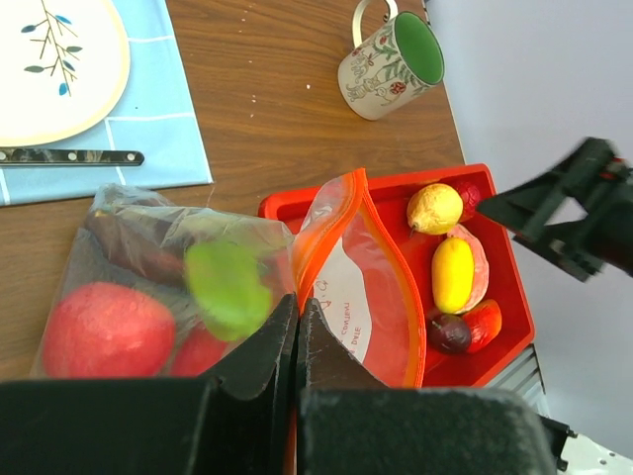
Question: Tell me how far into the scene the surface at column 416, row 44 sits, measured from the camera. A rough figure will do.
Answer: ~52 cm

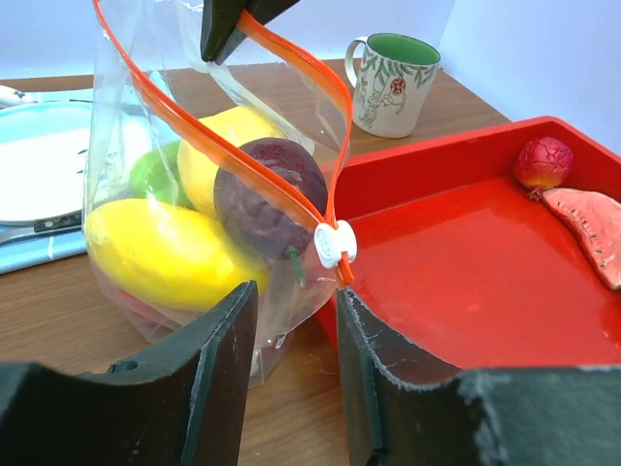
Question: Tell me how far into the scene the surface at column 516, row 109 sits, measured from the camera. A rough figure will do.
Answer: ~70 cm

